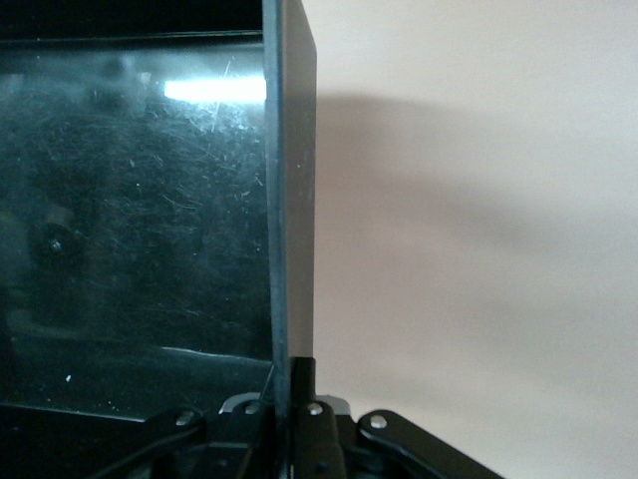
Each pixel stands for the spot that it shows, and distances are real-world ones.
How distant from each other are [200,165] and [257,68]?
0.185ft

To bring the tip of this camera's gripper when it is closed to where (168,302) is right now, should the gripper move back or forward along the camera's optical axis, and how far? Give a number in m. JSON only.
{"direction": "forward", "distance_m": 0.058}

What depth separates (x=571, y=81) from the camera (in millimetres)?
260

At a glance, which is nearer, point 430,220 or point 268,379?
point 268,379

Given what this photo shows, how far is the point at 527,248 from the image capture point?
30.2 centimetres

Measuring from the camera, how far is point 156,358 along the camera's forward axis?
9.03 inches

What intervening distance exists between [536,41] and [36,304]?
0.362 meters

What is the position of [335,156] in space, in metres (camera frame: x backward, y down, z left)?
(-0.297, -0.065, -0.011)

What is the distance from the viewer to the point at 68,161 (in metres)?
0.210

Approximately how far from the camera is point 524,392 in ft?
1.137

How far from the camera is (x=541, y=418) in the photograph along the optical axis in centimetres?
35.3

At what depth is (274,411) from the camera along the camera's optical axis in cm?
12.1

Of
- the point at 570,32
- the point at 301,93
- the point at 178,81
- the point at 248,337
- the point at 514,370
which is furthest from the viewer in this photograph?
the point at 514,370

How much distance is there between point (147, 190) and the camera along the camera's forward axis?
20.8 centimetres

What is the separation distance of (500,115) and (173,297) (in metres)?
0.250

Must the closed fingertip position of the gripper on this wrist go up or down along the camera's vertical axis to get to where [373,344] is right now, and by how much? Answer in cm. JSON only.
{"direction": "down", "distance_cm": 3.4}

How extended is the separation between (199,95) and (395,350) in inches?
10.46

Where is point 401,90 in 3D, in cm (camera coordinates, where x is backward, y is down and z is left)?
(-27.6, -10.8, -5.7)

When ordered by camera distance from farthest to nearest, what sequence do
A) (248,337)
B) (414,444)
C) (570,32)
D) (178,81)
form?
(570,32) → (248,337) → (178,81) → (414,444)

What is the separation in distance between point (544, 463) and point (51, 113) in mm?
489

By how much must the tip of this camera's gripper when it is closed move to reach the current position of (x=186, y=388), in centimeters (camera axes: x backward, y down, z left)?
(-6.5, 2.8, 7.0)

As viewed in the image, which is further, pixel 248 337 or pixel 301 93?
pixel 248 337

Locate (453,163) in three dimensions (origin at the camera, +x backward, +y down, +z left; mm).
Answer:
(-288, -58, -98)

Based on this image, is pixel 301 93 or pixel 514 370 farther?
pixel 514 370

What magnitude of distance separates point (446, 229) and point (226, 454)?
0.253 m

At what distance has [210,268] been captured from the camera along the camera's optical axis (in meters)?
0.214

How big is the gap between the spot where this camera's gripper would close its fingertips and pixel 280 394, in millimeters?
43
